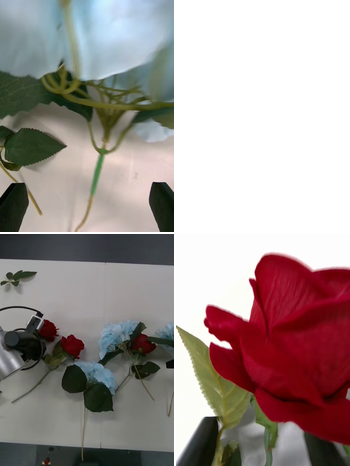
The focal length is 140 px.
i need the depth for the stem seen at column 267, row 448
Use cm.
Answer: about 10.8 cm
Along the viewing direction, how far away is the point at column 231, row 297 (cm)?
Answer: about 12.2 cm
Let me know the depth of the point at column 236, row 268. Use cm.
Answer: about 12.3 cm
